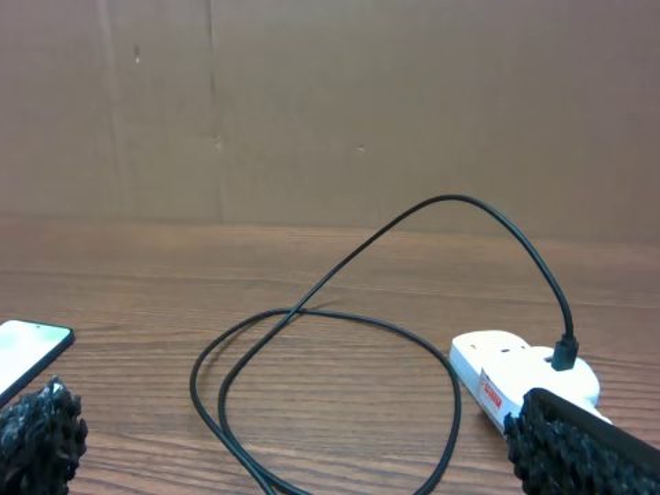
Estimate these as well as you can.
Is point column 205, row 380 nearer to the point the photo was taken from than point column 66, row 222?

Yes

Is point column 341, row 227 nearer to the point the photo was taken from than point column 198, row 355?

No

Is point column 286, row 63 nearer to the point the photo was taken from than point column 6, row 421?

No

Point column 286, row 63 is how far from point column 198, row 355?

As the crow flies, point column 198, row 355 to point column 286, row 63 is 37.0 centimeters.

How far into the scene is point column 582, row 208, counting from the camera?

Point column 582, row 208 sits 61.2 centimeters from the camera.

Next, the distance between point column 582, row 208 and point column 66, row 222.

The actual distance between point column 582, row 208 and point column 66, row 222 is close to 72.2 centimeters.

